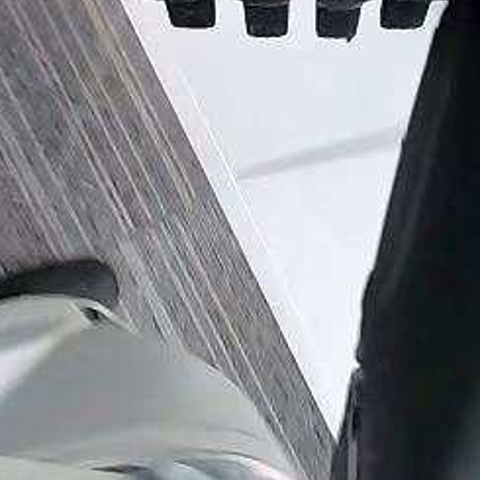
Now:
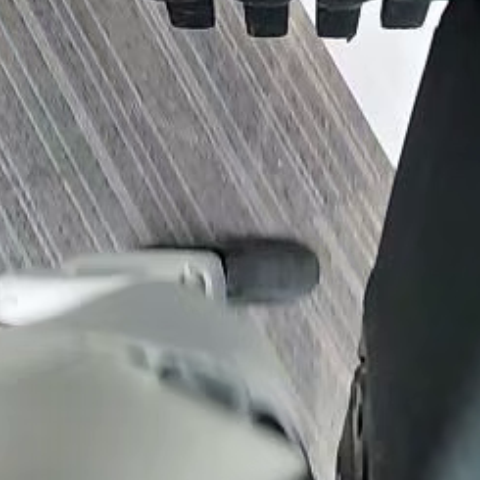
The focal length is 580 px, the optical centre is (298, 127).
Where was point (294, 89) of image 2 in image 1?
[109, 101]
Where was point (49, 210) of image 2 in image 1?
out of view
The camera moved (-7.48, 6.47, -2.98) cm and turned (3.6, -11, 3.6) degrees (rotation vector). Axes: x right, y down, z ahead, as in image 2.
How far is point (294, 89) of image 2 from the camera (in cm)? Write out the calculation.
Match in image 1: (109, 101)
Lens distortion: small
With the camera's turn undone = (109, 101) rotated by (-3.6, 11, -3.6) degrees = (226, 146)
Shift in x = 226 - 294 = -68 px
Pixels from centre = 226 - 298 = -72 px
Depth = (focal length * move right - pixels from centre * move ahead) / shift = (580 * (-7.48) - (-72) * (-2.98)) / (-68) = (-4338.4 - 214.56) / (-68) = -4552.96 / (-68) = 67.0 cm
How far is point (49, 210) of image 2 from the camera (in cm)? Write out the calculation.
Match in image 1: out of view, so can't triangulate
Estimated depth: about 58.9 cm
